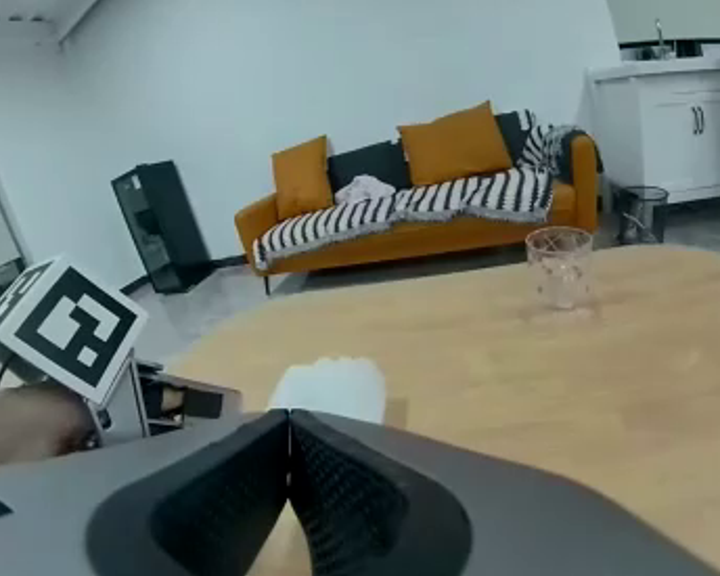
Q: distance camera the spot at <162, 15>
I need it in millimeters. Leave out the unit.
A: 1531
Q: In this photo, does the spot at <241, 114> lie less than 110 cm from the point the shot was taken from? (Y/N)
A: N.
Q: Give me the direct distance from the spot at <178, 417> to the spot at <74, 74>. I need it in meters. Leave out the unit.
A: 3.644
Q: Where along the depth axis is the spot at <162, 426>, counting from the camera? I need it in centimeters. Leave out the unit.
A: 17.5
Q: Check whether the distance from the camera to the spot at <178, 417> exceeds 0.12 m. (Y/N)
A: Y.
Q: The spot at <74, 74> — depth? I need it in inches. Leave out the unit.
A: 71.3
